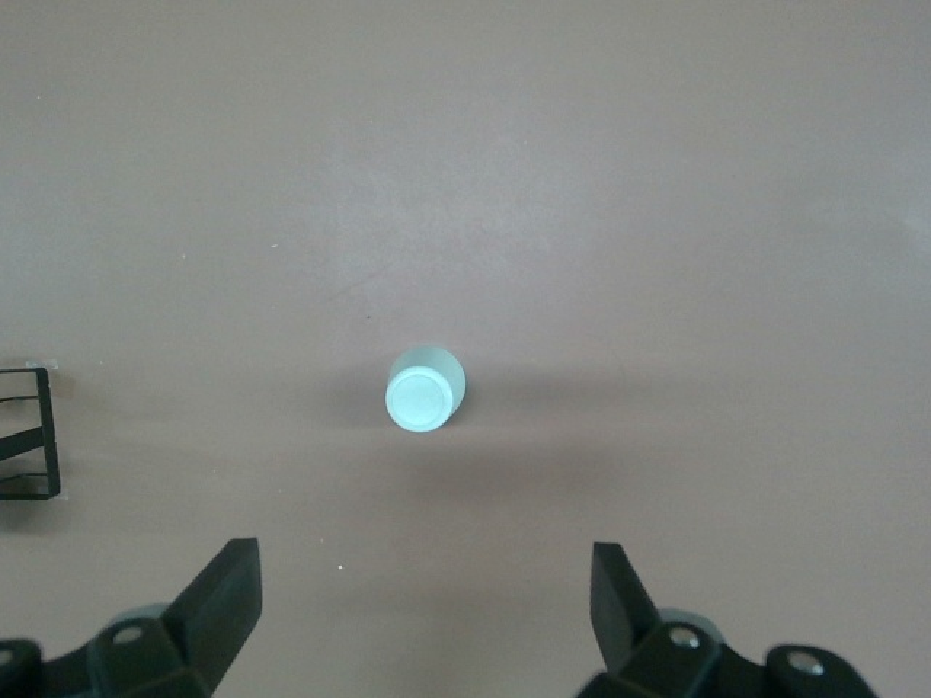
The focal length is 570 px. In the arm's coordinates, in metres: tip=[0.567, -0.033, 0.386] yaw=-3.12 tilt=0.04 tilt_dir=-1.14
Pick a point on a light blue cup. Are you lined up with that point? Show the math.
Light blue cup: pixel (425, 393)
Going straight down, the gripper lands at: (459, 385)
Gap right in the image ~ -0.027 m
Gap up in the image ~ 0.001 m
Image right, in the arm's axes = (cos(yaw), sin(yaw)) = (cos(-3.12), sin(-3.12)) = (-1.000, -0.022)
Image up, in the arm's axes = (-sin(yaw), cos(yaw)) = (0.022, -1.000)
Move = gap right * image right + gap up * image up = -0.027 * (-1.000, -0.022) + 0.001 * (0.022, -1.000) = (0.027, 0.000) m
Goal = tip + move = (0.567, -0.033) + (0.027, 0.000) = (0.594, -0.033) m
Length of the move = sqrt(0.027**2 + 0.000**2) = 0.027 m
Lined up (within 0.02 m)? 0.027 >= 0.02, so no
